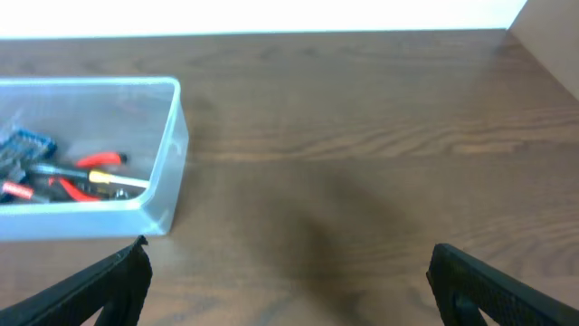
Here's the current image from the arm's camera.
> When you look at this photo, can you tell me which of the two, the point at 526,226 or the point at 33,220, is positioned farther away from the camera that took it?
The point at 526,226
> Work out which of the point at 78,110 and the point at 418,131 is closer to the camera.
The point at 78,110
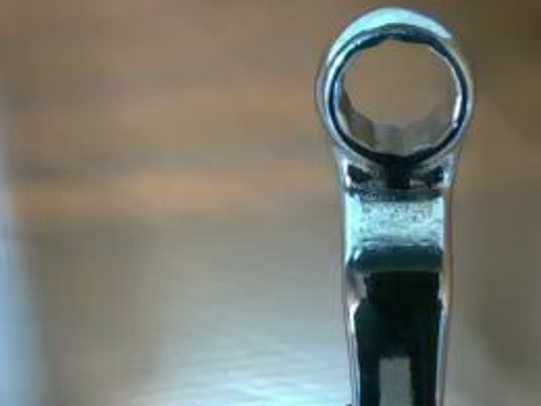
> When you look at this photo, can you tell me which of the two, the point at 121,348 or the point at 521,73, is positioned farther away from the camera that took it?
The point at 121,348
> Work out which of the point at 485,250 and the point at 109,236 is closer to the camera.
The point at 485,250
